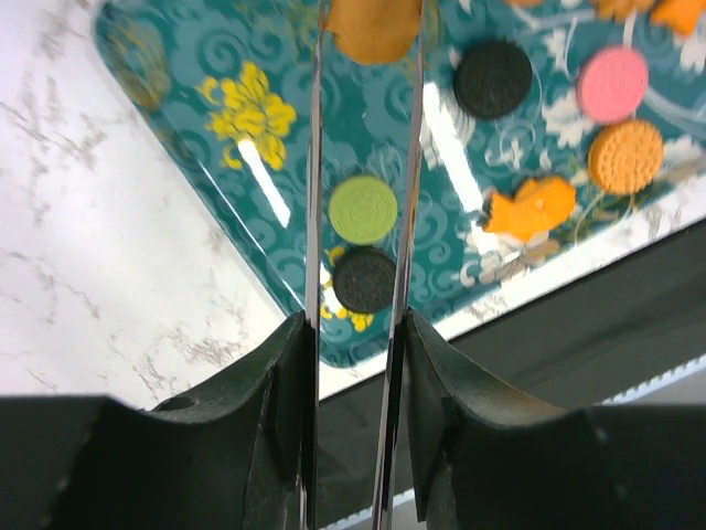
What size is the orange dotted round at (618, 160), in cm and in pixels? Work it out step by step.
Physical size ~ 4.9 cm
Edges: (590, 170), (663, 146)
Apparent size = sqrt((663 - 590)**2 + (170 - 146)**2) = 77 px
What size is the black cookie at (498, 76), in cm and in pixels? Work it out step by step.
Physical size ~ 4.7 cm
Edges: (456, 98), (528, 62)
Apparent size = sqrt((528 - 456)**2 + (98 - 62)**2) = 80 px
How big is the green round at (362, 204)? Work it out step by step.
Physical size ~ 4.5 cm
Edges: (362, 175), (362, 244)
Apparent size = 244 - 175 = 69 px
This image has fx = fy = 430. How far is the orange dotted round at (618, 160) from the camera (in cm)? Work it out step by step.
Distance = focal length * physical size / apparent size = 430 * 4.9 / 77 = 27.4 cm
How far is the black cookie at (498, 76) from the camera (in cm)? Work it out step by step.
Distance = focal length * physical size / apparent size = 430 * 4.7 / 80 = 25.3 cm
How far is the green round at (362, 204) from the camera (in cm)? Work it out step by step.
Distance = focal length * physical size / apparent size = 430 * 4.5 / 69 = 28.0 cm
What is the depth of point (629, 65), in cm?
26.3
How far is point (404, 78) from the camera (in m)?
0.260
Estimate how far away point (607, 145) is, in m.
0.274
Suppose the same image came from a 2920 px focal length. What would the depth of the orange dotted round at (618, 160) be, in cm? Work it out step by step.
Distance = focal length * physical size / apparent size = 2920 * 4.9 / 77 = 185.8 cm
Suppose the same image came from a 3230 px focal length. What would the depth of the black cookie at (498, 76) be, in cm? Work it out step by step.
Distance = focal length * physical size / apparent size = 3230 * 4.7 / 80 = 189.8 cm
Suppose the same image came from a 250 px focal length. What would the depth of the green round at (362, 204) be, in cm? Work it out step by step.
Distance = focal length * physical size / apparent size = 250 * 4.5 / 69 = 16.3 cm
